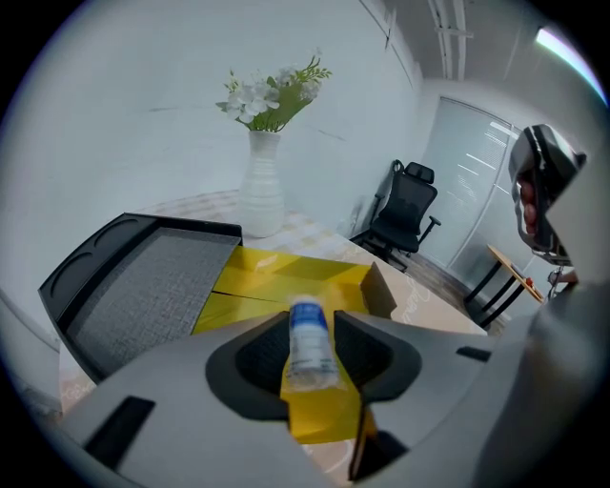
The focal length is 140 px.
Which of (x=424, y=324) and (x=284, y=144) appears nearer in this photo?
(x=424, y=324)

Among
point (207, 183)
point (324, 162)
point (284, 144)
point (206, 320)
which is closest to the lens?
point (206, 320)

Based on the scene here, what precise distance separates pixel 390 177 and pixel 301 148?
1.639 meters

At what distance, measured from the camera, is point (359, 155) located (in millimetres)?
1014

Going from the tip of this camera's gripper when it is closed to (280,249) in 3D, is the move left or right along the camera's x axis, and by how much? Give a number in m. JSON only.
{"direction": "left", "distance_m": 0.060}

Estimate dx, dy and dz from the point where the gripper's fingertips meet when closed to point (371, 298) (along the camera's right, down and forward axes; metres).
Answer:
(0.088, 0.029, 0.085)

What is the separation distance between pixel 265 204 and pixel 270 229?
59 millimetres

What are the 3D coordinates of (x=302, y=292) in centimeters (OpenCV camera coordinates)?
(-0.6, 7.2, 20.6)

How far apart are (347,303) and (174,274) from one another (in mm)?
226

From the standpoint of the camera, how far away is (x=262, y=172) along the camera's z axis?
9.09 inches

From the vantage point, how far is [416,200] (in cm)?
131.6

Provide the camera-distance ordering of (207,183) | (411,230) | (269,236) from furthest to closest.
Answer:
(411,230) > (207,183) > (269,236)

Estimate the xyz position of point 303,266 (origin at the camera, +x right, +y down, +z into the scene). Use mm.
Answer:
(-5, 35, 213)

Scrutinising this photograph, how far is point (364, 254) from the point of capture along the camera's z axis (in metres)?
0.321

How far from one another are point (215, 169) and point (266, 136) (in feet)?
1.269

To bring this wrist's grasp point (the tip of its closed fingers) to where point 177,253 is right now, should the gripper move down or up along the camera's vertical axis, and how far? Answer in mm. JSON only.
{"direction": "up", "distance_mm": 41}

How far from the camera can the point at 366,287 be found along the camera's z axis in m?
0.213

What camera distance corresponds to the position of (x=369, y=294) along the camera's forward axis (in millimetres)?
203

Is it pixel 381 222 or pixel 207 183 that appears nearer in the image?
pixel 207 183

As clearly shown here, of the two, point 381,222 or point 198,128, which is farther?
point 381,222

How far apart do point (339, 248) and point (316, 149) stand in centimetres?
67.0

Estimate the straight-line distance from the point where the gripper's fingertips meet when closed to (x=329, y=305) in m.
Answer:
0.095

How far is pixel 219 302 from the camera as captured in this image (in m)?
0.167

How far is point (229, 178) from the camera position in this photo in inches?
19.93

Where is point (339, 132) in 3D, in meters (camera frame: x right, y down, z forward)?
(0.205, -0.693, 0.751)

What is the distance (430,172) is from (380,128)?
762 mm

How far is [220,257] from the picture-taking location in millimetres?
152
